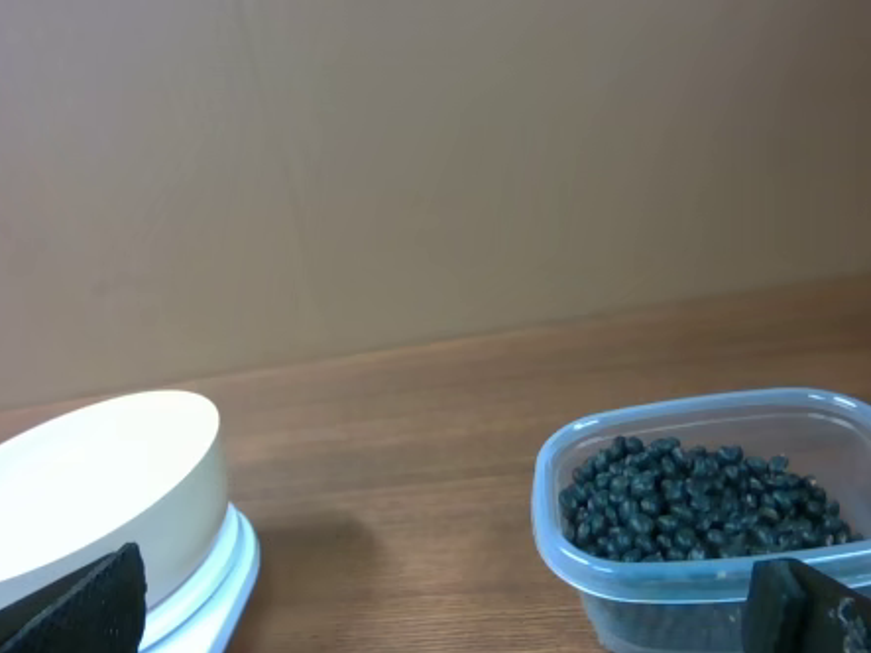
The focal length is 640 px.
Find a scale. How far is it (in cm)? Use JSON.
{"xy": [193, 618], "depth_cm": 32.5}
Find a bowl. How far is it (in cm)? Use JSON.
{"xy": [105, 480], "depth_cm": 40.4}
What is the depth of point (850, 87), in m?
0.514
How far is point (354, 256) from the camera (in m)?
0.620
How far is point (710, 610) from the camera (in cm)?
23.9
